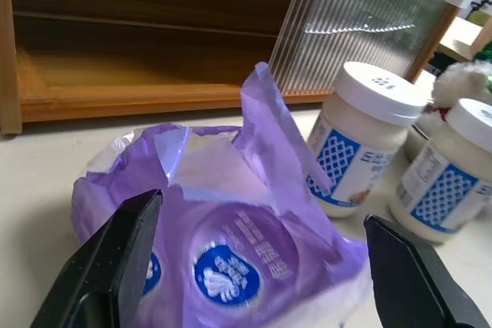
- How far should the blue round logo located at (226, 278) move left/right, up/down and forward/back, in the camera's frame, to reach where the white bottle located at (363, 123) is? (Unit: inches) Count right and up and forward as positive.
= [+3.1, +2.9, +2.9]
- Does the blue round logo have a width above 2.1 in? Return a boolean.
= False
